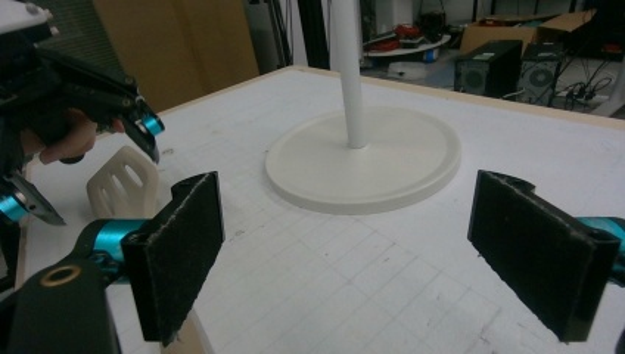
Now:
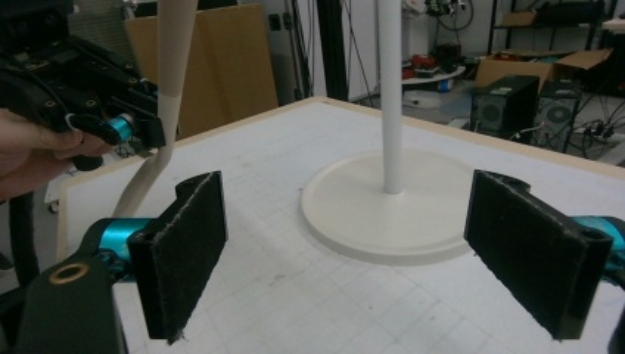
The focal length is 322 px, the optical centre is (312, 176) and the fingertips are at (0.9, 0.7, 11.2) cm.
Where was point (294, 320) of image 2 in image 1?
[250, 271]
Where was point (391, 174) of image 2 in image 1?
[354, 130]
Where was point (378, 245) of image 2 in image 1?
[338, 196]
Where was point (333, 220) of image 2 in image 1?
[296, 176]
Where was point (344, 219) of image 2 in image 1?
[306, 174]
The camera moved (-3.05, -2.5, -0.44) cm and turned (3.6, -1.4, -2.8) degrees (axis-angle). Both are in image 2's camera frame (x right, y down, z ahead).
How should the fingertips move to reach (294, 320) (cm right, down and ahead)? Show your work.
In image 1: (250, 271)
Lens distortion: small
Without the rotation = (250, 271) rotated by (-3.6, 1.4, 2.8) degrees = (252, 290)
Parallax in x = 252 − 294 = -42 px
Pixels from centre = 252 − 312 = -60 px
Depth = (focal length × move right − pixels from centre × move ahead) ÷ parallax = (322 × (-3.05) − (-60) × (-0.44)) ÷ (-42) = (-982.1 − 26.4) ÷ (-42) = -1008.5 ÷ (-42) = 24.0 cm
Right of the camera = (x − centre x) × depth ÷ focal length = (294 − 312) × 24.0 ÷ 322 = -1.3 cm
Down from the camera = (y − centre y) × depth ÷ focal length = (320 − 176) × 24.0 ÷ 322 = 10.7 cm
Offset = (right, down, depth) − fingertips = (-1.3, 10.7, 24.0) − (0.9, 0.7, 11.2) = (-2.2, 10.0, 12.8) cm
Would the fingertips close on that exact spot? no
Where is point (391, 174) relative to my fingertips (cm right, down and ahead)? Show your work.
In image 1: (354, 130)
Lens distortion: small
Without the rotation = (354, 130) rotated by (-3.6, 1.4, 2.8) degrees = (363, 153)
Parallax in x = 363 − 391 = -28 px
Pixels from centre = 363 − 312 = 51 px
Depth = (focal length × move right − pixels from centre × move ahead) ÷ parallax = (322 × (-3.05) − 51 × (-0.44)) ÷ (-28) = (-982.1 − (-22.44)) ÷ (-28) = -959.66 ÷ (-28) = 34.3 cm
Right of the camera = (x − centre x) × depth ÷ focal length = (391 − 312) × 34.3 ÷ 322 = 8.4 cm
Down from the camera = (y − centre y) × depth ÷ focal length = (174 − 176) × 34.3 ÷ 322 = -0.2 cm
Offset = (right, down, depth) − fingertips = (8.4, -0.2, 34.3) − (0.9, 0.7, 11.2) = (7.5, -0.9, 23.1) cm
Would the fingertips close on that exact spot? no
